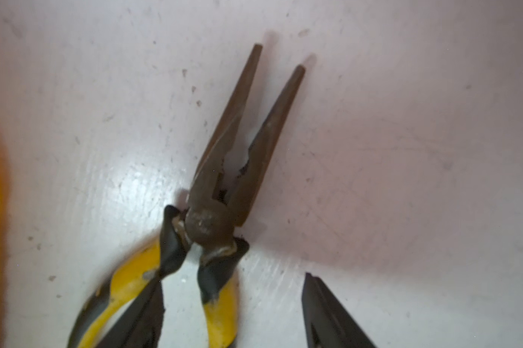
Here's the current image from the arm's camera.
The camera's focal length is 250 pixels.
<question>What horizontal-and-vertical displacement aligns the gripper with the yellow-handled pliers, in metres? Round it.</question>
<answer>0.01 meters left and 0.03 meters up.</answer>
